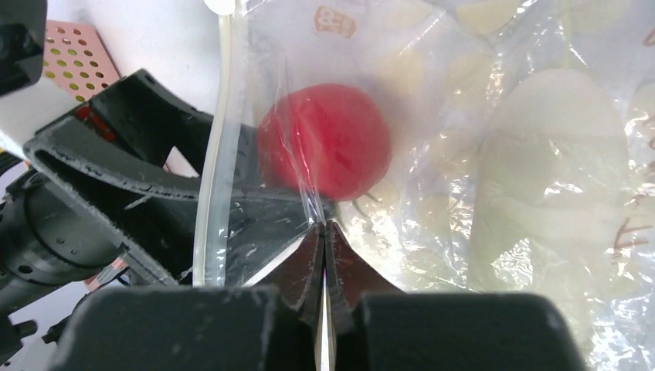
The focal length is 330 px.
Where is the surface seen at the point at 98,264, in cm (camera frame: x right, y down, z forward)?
(-13.1, 4.5, 19.0)

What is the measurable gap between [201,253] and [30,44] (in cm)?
13.2

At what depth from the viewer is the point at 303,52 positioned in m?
0.229

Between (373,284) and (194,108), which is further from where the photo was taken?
(194,108)

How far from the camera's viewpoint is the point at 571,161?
15.5 cm

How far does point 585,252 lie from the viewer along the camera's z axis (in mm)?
161

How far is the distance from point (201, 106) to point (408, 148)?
22.3 centimetres

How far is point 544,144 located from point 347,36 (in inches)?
5.12

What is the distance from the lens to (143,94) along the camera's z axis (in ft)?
0.676

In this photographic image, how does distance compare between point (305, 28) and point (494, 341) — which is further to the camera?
point (305, 28)

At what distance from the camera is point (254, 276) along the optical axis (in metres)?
0.163

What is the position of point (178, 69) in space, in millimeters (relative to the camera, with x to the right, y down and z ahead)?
(-149, -119, 334)

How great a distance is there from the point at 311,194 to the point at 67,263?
13.9cm

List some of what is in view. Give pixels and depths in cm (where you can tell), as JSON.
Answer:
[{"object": "white elongated vegetable", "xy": [549, 171], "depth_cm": 16.1}, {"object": "tomato", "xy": [324, 151]}]

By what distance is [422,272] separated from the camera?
0.697 ft

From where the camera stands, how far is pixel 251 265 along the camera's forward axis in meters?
0.164

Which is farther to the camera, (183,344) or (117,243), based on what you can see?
(117,243)

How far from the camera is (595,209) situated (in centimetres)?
15.4
